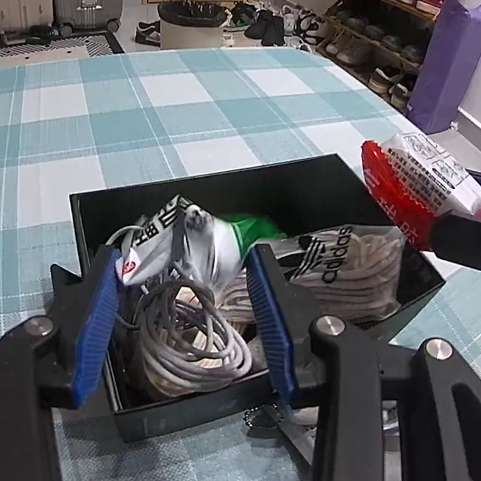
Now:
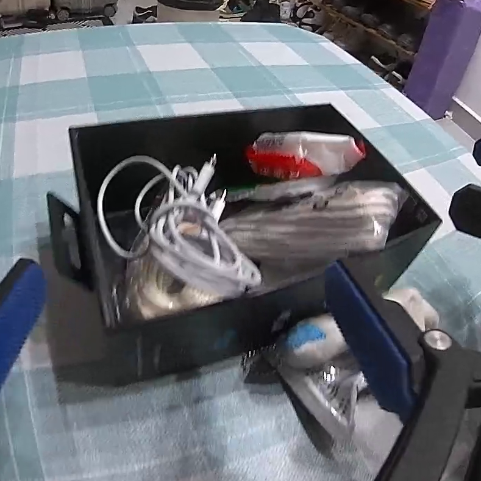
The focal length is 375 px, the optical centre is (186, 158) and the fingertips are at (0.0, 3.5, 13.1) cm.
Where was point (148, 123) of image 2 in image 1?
[146, 186]
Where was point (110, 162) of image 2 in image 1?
[110, 223]
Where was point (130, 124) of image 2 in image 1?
[129, 188]
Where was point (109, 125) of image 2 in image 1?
[109, 190]
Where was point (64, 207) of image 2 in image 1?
[67, 274]
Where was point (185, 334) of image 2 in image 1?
[188, 408]
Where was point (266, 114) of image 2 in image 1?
[269, 170]
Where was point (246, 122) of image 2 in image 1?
[249, 179]
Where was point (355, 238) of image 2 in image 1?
[363, 306]
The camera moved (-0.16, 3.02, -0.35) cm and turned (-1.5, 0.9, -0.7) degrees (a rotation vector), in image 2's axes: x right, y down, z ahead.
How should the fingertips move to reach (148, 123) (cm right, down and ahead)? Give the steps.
Same point in image 1: (146, 186)
Lens distortion: small
Without the rotation = (146, 186) rotated by (1.5, -0.9, 0.7) degrees = (140, 176)
Parallax in y = 176 − 123 = 53 px
Pixels from centre = 176 − 158 = 18 px
Depth = (focal length × move down − pixels from centre × move ahead) / parallax = (375 × 3.02 − 18 × (-0.35)) / 53 = (1132.5 − (-6.3)) / 53 = 1138.8 / 53 = 21.5 cm
Right of the camera = (x − centre x) × depth / focal length = (148 − 186) × 21.5 / 375 = -2.2 cm
Down from the camera = (y − centre y) × depth / focal length = (123 − 158) × 21.5 / 375 = -2.0 cm
Offset = (right, down, depth) − fingertips = (-2.2, -2.0, 21.5) − (0.0, 3.5, 13.1) = (-2.2, -5.5, 8.4) cm
If I closed now, would that point be between the fingertips? no
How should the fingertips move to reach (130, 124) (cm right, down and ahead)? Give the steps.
Same point in image 1: (129, 188)
Lens distortion: small
Without the rotation = (129, 188) rotated by (1.5, -0.9, 0.7) degrees = (123, 177)
Parallax in y = 177 − 124 = 53 px
Pixels from centre = 177 − 158 = 19 px
Depth = (focal length × move down − pixels from centre × move ahead) / parallax = (375 × 3.02 − 19 × (-0.35)) / 53 = (1132.5 − (-6.65)) / 53 = 1139.15 / 53 = 21.5 cm
Right of the camera = (x − centre x) × depth / focal length = (130 − 186) × 21.5 / 375 = -3.2 cm
Down from the camera = (y − centre y) × depth / focal length = (124 − 158) × 21.5 / 375 = -1.9 cm
Offset = (right, down, depth) − fingertips = (-3.2, -1.9, 21.5) − (0.0, 3.5, 13.1) = (-3.2, -5.4, 8.4) cm
If I closed now, would that point be between the fingertips? no
